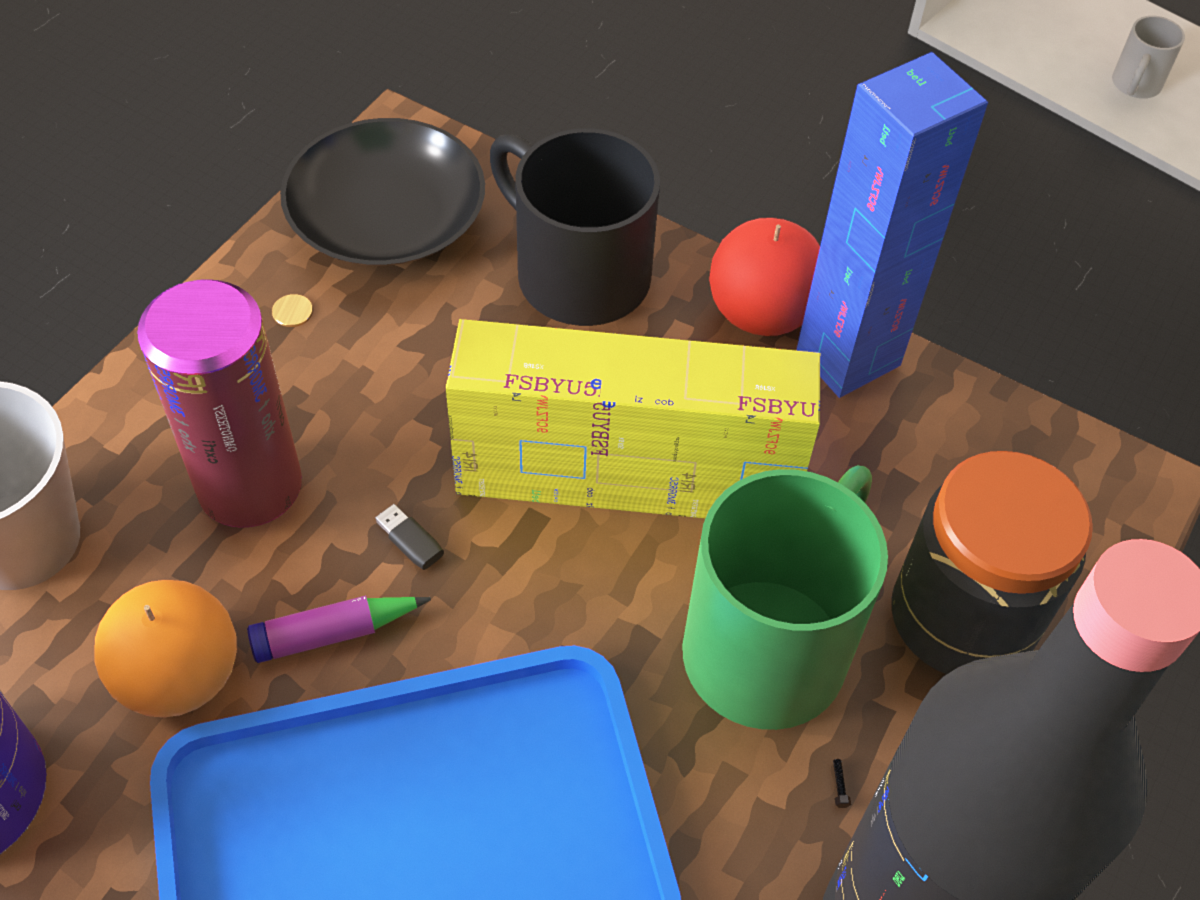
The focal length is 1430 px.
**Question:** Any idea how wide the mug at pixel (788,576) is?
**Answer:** 7.6 cm

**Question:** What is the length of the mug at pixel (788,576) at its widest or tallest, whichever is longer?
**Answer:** 12.3 cm

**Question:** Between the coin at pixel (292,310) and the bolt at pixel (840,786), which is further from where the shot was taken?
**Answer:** the coin

